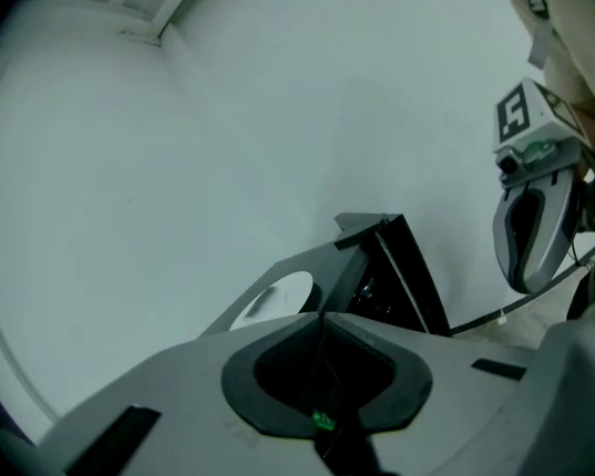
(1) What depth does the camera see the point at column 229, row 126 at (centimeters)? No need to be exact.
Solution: About 62 cm.
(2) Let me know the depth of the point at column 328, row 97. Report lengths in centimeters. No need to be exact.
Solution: About 46 cm.
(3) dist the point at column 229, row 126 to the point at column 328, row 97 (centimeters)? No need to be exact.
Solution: About 42 cm.
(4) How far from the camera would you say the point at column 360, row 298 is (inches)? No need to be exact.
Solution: About 12 in.
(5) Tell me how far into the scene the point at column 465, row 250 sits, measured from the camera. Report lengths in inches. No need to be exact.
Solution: About 19 in.
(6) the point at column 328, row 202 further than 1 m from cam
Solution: No.
